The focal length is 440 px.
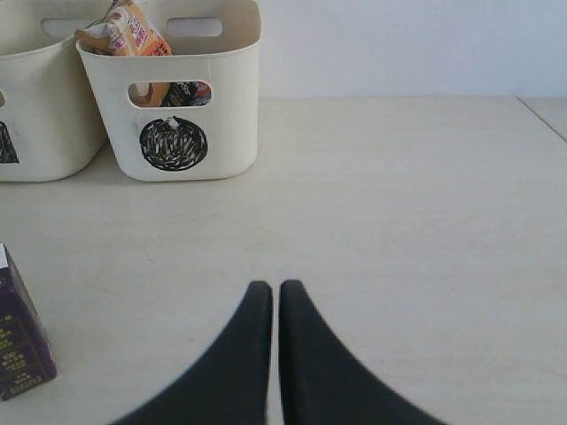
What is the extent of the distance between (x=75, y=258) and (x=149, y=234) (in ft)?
0.21

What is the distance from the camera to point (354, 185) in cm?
47.8

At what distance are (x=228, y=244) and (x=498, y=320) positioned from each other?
22.8 centimetres

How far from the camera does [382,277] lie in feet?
1.20

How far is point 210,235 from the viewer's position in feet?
1.35

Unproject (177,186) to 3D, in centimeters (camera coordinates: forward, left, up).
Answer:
(48.0, 11.5, 0.8)

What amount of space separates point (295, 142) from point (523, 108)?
13.56 inches

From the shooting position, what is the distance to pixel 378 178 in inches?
19.24

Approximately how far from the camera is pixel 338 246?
397 mm

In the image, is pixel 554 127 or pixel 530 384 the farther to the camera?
pixel 554 127

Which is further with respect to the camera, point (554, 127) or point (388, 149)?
point (554, 127)

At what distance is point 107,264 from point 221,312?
119 millimetres

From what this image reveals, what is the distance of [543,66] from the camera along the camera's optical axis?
640 mm

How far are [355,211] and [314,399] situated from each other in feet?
1.25

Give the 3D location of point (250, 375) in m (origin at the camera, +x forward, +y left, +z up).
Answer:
(0.072, 0.005, -0.030)

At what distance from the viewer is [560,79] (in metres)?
0.65

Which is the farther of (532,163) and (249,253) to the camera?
(532,163)

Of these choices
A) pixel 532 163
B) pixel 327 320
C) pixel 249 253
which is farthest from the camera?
pixel 532 163

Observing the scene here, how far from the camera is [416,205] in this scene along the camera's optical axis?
0.45 meters

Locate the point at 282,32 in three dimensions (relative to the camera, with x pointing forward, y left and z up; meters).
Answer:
(0.612, 0.000, 0.226)

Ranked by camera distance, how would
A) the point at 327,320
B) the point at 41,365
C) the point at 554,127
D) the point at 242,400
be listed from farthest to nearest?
the point at 554,127 → the point at 327,320 → the point at 41,365 → the point at 242,400

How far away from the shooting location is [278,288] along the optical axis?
11.0cm

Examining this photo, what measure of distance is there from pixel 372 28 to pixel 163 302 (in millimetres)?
464
